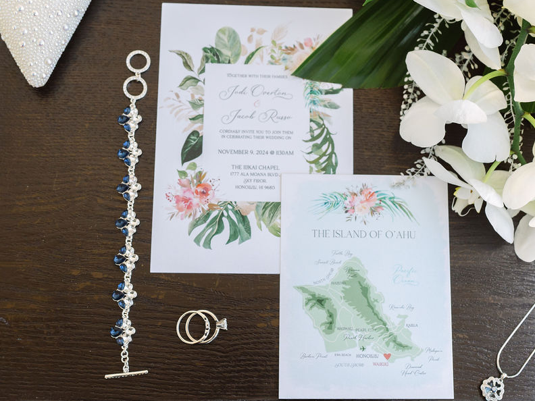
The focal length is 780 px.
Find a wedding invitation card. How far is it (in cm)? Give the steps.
Pixel: (238, 132)
Edges: (205, 271), (269, 8)
Size in the image = sqrt((269 - 205)^2 + (271 - 8)^2) = 271 px
Actual size ≈ 18.1 cm
Distance = focal length * actual size / size in the image = 780 * 18.1 / 271 = 52.1 cm
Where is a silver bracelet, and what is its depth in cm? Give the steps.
Pixel: (127, 215)
Edges: (121, 376), (138, 49)
Size in the image = sqrt((138 - 121)^2 + (376 - 49)^2) = 327 px
Actual size ≈ 21.1 cm
Distance = focal length * actual size / size in the image = 780 * 21.1 / 327 = 50.3 cm
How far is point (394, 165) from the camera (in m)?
0.528
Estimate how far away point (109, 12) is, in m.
0.526
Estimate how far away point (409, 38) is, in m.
0.522
